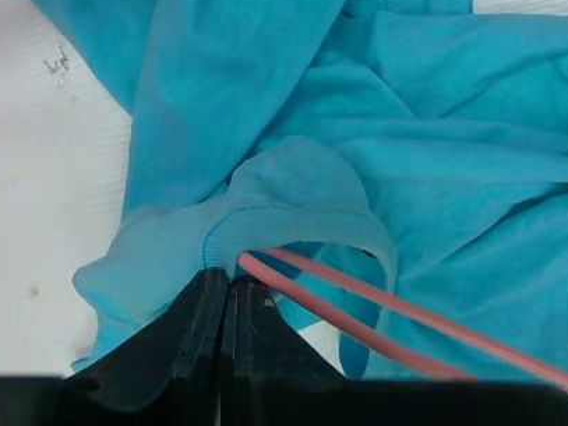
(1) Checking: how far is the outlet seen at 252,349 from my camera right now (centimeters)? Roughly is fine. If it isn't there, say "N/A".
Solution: N/A
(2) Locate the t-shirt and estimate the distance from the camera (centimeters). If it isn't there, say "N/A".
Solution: 366,88, 27 cm
